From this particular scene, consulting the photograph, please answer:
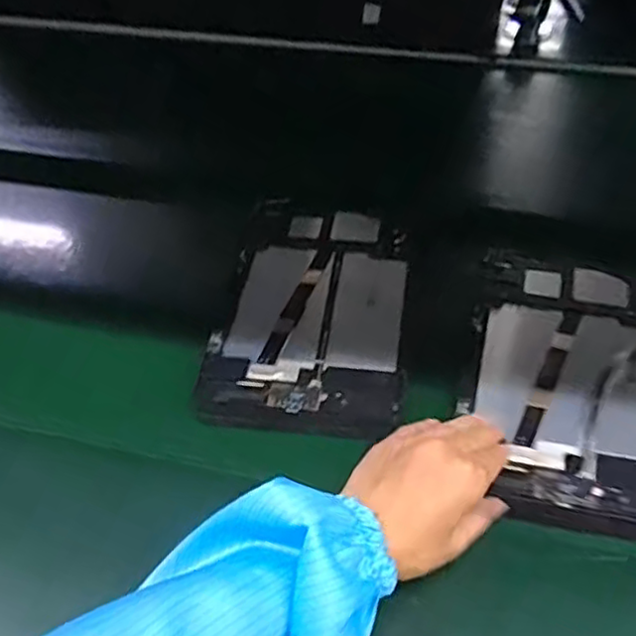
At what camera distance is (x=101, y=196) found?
0.83 m

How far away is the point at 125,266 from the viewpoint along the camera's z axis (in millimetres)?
823

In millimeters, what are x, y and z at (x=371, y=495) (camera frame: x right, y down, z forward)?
(31, 102, 367)

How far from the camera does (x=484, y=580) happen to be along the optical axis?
15.37 inches

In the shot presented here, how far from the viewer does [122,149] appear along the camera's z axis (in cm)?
85.8

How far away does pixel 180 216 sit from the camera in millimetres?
853

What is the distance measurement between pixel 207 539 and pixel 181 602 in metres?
0.05

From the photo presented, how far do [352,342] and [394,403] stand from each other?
0.821 feet

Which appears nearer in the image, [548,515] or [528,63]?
[548,515]

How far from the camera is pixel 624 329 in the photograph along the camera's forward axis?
20.24 inches

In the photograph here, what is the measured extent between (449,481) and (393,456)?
0.04 meters

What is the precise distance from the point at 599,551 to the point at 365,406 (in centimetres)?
17.7

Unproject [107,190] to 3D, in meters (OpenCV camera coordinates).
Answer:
(-0.248, -0.141, 0.839)

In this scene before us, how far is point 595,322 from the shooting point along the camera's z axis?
20.56 inches

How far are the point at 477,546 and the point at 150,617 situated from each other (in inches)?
8.38

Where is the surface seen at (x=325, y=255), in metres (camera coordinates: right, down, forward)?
(0.008, -0.046, 0.591)

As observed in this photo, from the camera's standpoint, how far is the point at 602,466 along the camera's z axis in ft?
1.41

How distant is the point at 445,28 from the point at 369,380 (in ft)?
1.85

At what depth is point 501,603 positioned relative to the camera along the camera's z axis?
380 millimetres
